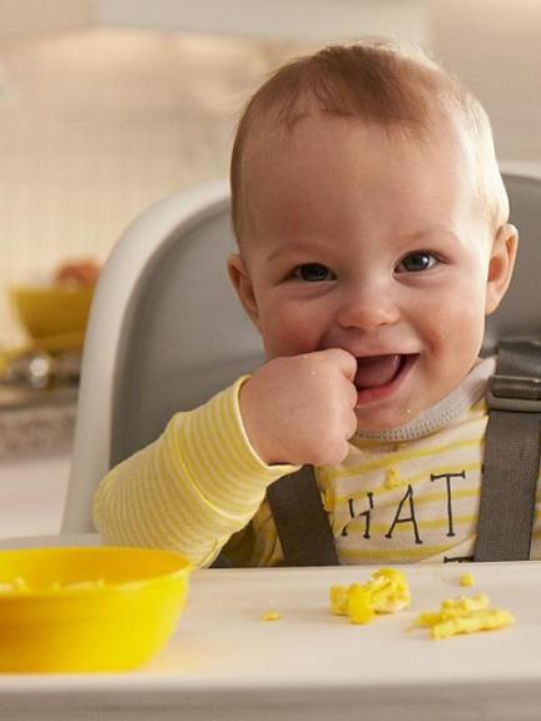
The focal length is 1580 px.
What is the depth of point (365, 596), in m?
0.792
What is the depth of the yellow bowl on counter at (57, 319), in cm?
231.1
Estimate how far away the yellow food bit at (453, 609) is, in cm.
76.4
